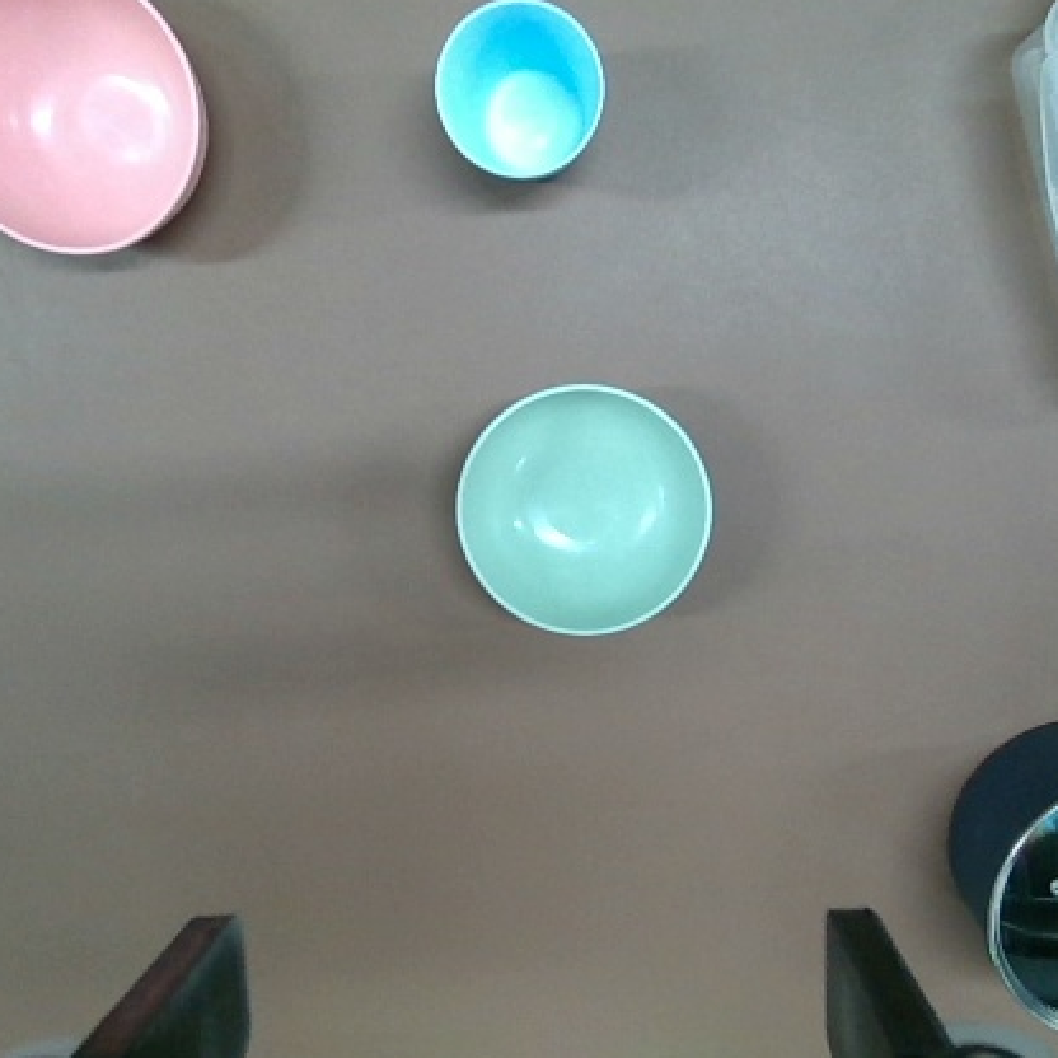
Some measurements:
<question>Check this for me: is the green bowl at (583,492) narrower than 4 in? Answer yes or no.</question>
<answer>No</answer>
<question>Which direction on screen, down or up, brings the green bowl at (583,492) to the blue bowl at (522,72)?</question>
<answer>Up</answer>
